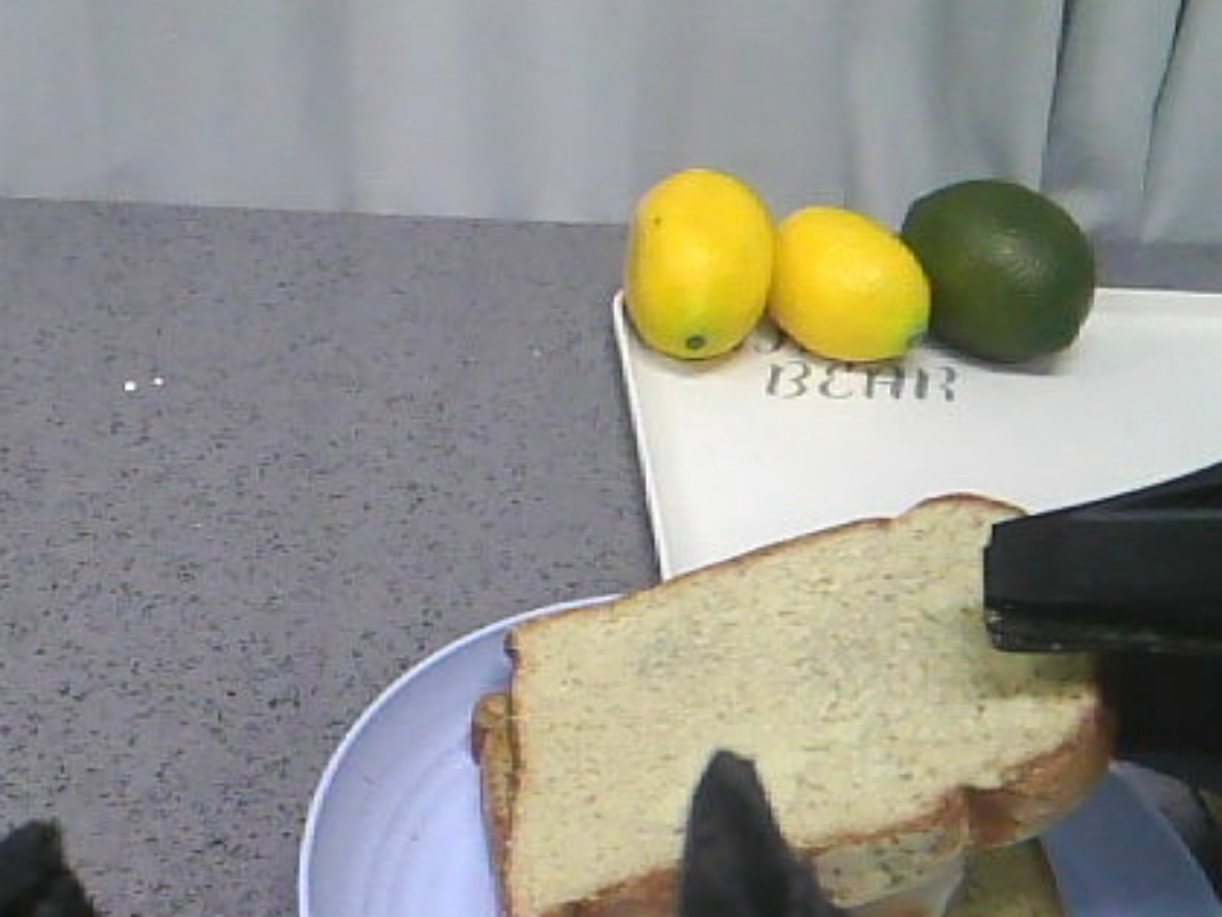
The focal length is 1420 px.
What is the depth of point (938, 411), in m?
0.585
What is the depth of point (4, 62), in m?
0.675
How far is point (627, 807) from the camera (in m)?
0.337
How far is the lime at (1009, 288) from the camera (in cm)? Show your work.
Physical size ≈ 7.8 cm
Edge pixels: (979, 182), (1031, 361)
Size in pixels = √((1031 - 979)² + (361 - 182)²) = 186 px
Depth = focal length · physical size / size in pixels = 1420 · 7.8 / 186 = 59.5 cm
